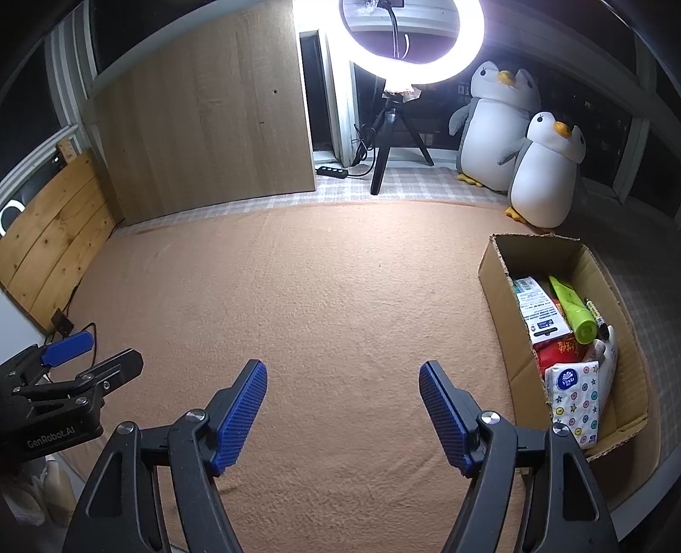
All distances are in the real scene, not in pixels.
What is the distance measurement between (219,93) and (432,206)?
44.7 cm

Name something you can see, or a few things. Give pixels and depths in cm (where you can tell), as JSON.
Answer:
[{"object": "tripod", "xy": [383, 140], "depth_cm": 40.5}, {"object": "red packet", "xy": [558, 351], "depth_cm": 18.1}, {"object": "wooden board", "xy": [204, 114], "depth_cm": 36.8}, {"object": "cardboard box", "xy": [494, 272], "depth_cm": 25.6}, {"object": "patterned tissue pack", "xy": [575, 400]}, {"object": "green tube", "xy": [573, 308]}]

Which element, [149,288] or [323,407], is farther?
[149,288]

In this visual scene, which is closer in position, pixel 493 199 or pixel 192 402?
pixel 192 402

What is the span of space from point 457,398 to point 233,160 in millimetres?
530

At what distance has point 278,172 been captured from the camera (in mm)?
454

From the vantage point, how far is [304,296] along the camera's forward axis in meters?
0.318

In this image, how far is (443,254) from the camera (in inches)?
13.35

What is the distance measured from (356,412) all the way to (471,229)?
0.317 metres

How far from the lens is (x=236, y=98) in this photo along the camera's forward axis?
352 millimetres

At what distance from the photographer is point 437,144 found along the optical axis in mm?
520

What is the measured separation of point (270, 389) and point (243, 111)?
46.2cm

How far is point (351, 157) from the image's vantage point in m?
0.515

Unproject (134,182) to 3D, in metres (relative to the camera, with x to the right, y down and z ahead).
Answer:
(-0.515, -0.280, 0.455)

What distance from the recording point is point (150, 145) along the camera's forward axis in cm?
39.8

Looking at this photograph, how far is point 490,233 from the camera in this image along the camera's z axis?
1.176 feet

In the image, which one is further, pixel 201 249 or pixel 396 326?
pixel 201 249

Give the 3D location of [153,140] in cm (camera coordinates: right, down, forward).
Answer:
(-41.6, -34.0, 39.1)
